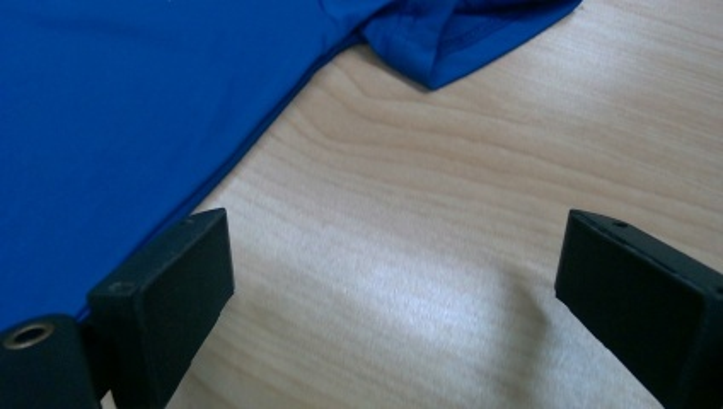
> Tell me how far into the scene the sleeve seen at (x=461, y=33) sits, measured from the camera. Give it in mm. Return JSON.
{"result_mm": 162}
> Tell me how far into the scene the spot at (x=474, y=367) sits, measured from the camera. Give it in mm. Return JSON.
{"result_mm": 99}
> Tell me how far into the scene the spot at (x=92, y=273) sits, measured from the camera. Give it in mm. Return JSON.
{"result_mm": 112}
